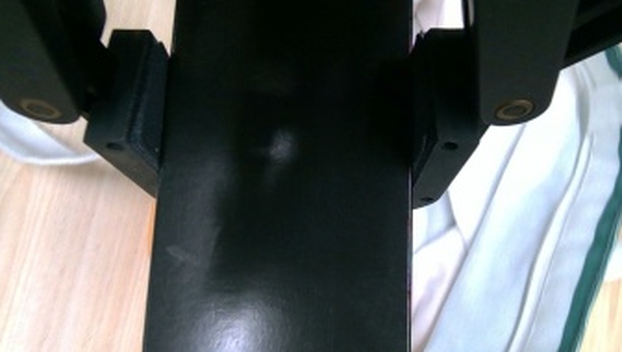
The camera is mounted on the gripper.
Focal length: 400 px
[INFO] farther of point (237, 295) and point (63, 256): point (63, 256)
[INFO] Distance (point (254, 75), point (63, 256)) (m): 0.198
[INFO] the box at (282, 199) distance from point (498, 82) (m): 0.045
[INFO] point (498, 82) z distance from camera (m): 0.064
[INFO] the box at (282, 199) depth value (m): 0.082
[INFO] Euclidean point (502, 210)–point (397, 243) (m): 0.185
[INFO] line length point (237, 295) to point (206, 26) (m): 0.057
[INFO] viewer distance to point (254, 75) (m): 0.086
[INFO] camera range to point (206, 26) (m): 0.088
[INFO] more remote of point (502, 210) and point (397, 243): point (502, 210)
